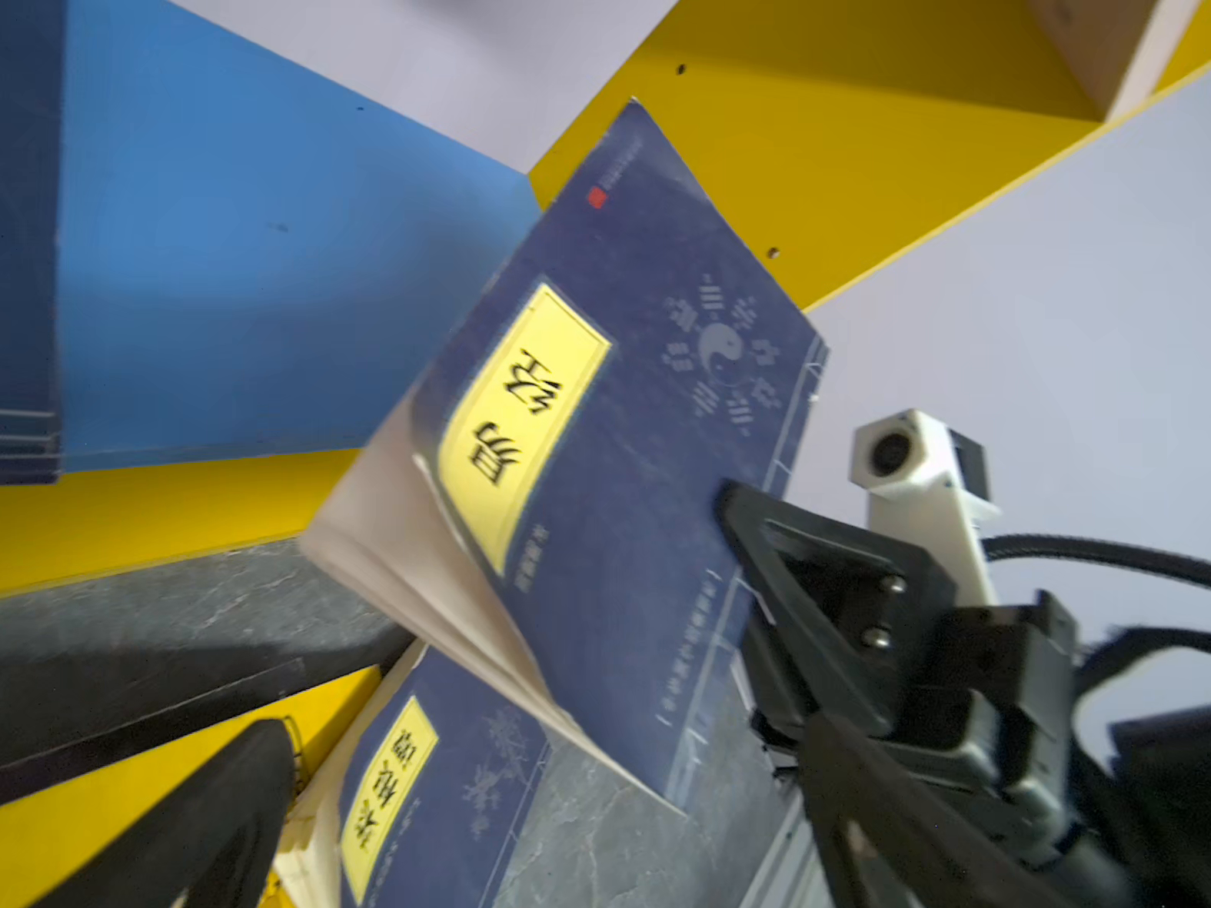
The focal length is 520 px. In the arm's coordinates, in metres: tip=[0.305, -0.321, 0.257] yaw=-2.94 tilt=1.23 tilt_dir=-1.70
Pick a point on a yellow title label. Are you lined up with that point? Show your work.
Yellow title label: pixel (509, 420)
Spot straight below the gripper: (299, 798)
Offset right in the image ≈ 0.000 m
Offset up in the image ≈ 0.078 m
Image right, in the arm's axes = (cos(yaw), sin(yaw)) = (cos(-2.94), sin(-2.94)) = (-0.980, -0.200)
Image up, in the arm's axes = (-sin(yaw), cos(yaw)) = (0.200, -0.980)
Move = offset right × image right + offset up × image up = 0.000 × (-0.980, -0.200) + 0.078 × (0.200, -0.980) = (0.016, -0.076) m
New position = tip + move = (0.305, -0.321) + (0.016, -0.076) = (0.321, -0.397) m
Length of the move = √(0.016² + (-0.076)²) = 0.078 m
Lined up (within 0.02 m)? 0.078 ≥ 0.02, so no
